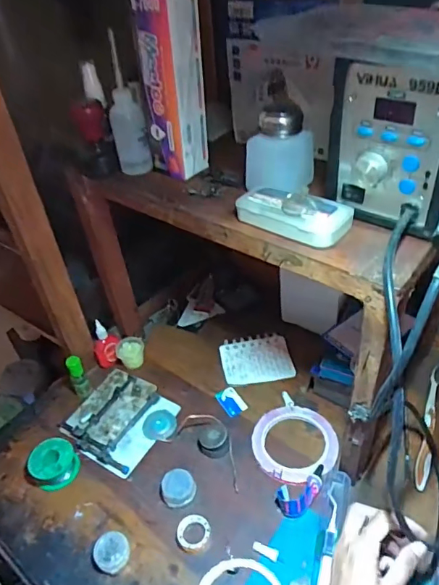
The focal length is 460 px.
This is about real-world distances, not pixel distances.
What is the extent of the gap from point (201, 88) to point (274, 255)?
19.6 centimetres

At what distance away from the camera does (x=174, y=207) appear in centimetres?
47.1

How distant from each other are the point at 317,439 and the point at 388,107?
0.398 m

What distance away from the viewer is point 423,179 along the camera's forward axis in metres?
0.354

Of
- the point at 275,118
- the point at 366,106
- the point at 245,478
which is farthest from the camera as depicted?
the point at 245,478

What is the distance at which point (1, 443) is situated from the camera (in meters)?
0.611

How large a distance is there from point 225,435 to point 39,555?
0.241 metres

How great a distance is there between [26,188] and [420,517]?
55.8cm

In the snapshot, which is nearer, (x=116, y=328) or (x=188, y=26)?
(x=188, y=26)

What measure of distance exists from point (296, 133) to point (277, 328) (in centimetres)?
36.7

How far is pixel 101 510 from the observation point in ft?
1.757

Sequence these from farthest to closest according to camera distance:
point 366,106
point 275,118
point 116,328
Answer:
1. point 116,328
2. point 275,118
3. point 366,106

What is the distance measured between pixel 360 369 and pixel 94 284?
431 millimetres

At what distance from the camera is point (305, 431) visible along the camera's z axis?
59.1 centimetres

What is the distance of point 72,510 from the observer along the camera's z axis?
1.756ft

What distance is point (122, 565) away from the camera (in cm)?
48.0

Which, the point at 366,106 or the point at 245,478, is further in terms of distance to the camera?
the point at 245,478

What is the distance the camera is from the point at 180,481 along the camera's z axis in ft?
1.747

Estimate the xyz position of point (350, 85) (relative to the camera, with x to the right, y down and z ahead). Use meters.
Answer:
(0.099, -0.157, 0.350)

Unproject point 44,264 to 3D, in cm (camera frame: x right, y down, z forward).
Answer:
(-22.0, -3.5, 58.1)

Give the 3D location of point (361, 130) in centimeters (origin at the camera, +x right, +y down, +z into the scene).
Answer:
(11.1, -12.7, 36.2)

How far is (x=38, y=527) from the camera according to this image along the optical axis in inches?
20.57

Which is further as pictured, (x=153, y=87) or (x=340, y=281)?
(x=153, y=87)
